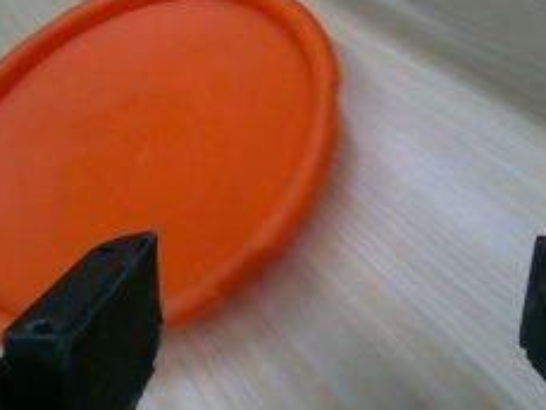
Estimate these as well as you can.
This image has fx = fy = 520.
What's the distance between point <418, 53> and the round orange plastic disc at pixel <132, 165> (cm)? No need to be exact. Answer in a sentence.
I get 11 centimeters.
quick q: the round orange plastic disc at pixel <132, 165> under 9 centimeters from the cam? Reply YES or NO.
NO
Find the depth of point <20, 179>. (in cm) No need to be exact. Answer in a sentence.
It's 20 centimeters away.
